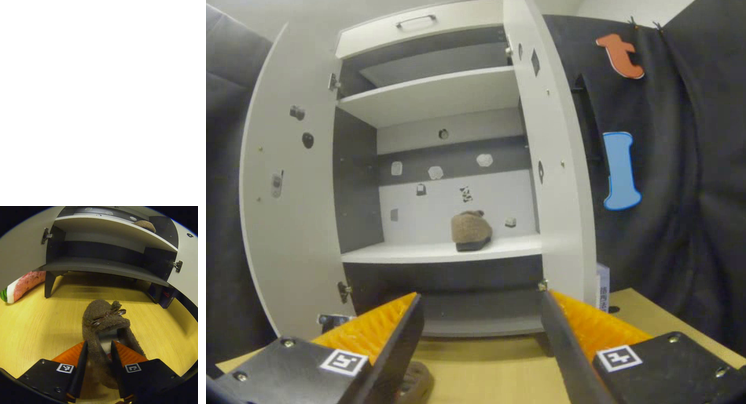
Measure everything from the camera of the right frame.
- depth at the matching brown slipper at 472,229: 51.3 cm
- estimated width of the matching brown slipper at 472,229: 9.1 cm
